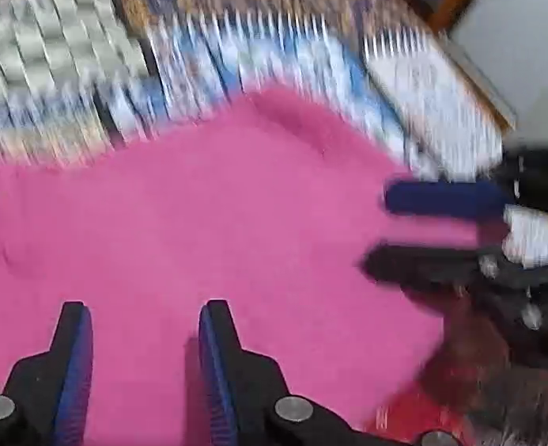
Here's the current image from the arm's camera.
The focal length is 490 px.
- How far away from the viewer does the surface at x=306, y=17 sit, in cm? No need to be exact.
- 38 cm.
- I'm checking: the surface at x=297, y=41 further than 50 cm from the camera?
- No.
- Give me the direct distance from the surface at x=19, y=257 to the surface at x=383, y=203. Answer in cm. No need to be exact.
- 15 cm.
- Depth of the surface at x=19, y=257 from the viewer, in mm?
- 149 mm.
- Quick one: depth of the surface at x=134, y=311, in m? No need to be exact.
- 0.15 m.
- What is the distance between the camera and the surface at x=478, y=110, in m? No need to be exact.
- 0.40 m.
